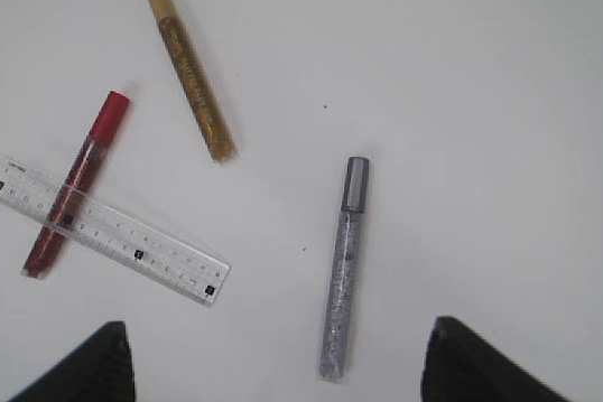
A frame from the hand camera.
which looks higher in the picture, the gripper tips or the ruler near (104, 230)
the ruler near (104, 230)
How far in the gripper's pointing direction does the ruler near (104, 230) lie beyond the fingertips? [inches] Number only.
8.5
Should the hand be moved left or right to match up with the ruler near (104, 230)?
left
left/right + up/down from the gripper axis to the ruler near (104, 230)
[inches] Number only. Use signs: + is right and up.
(-4.1, -3.0)
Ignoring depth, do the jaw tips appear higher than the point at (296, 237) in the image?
no
